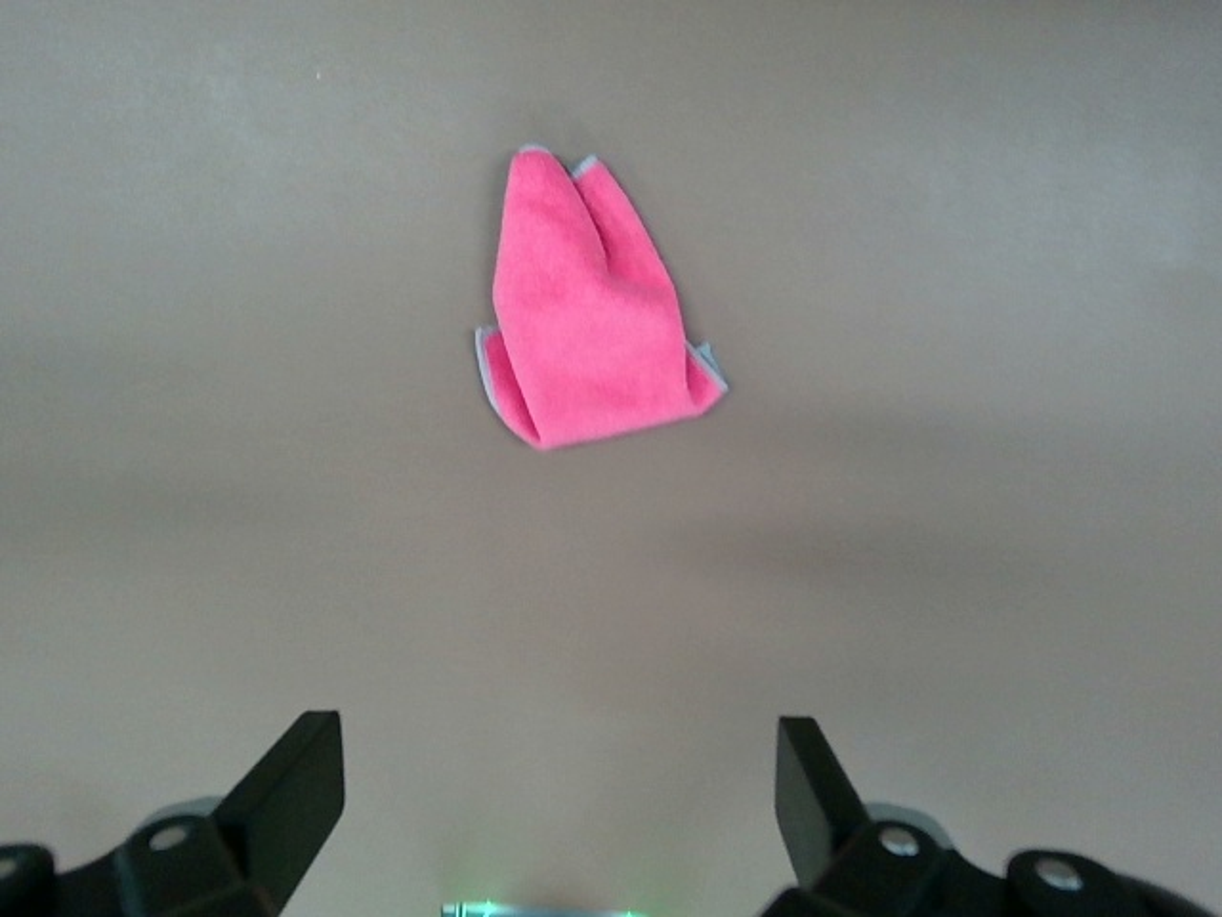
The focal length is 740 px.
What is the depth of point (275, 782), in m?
0.121
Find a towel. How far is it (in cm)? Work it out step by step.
Position in the image: (587, 362)
Endpoints: (505, 199), (630, 431)
Span in the image = sqrt((630 - 505)^2 + (431 - 199)^2) = 264 px
Physical span ≈ 18.1 cm
Depth = focal length * physical span / span in the image = 740 * 18.1 / 264 = 50.7 cm
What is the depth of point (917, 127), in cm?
49.6
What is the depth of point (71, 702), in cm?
61.1
